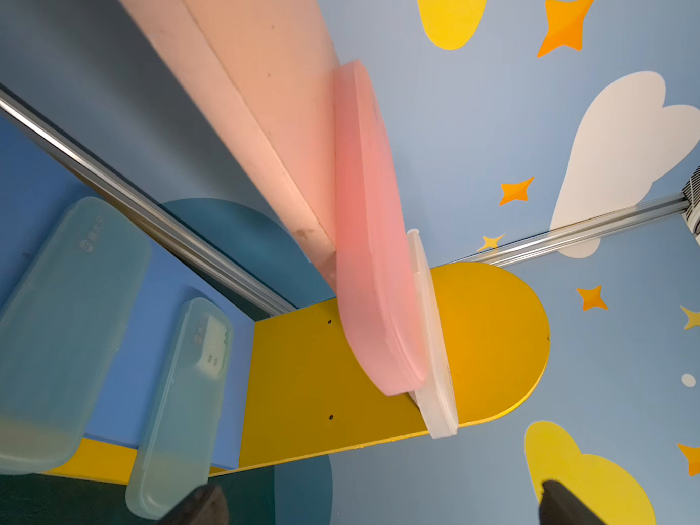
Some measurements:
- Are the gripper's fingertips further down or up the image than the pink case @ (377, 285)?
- The gripper's fingertips are further down in the image.
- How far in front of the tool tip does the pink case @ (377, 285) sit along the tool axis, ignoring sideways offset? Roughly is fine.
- The pink case @ (377, 285) is 53mm ahead.
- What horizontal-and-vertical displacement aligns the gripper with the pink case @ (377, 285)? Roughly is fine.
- Move the gripper 2mm to the left and 34mm up.
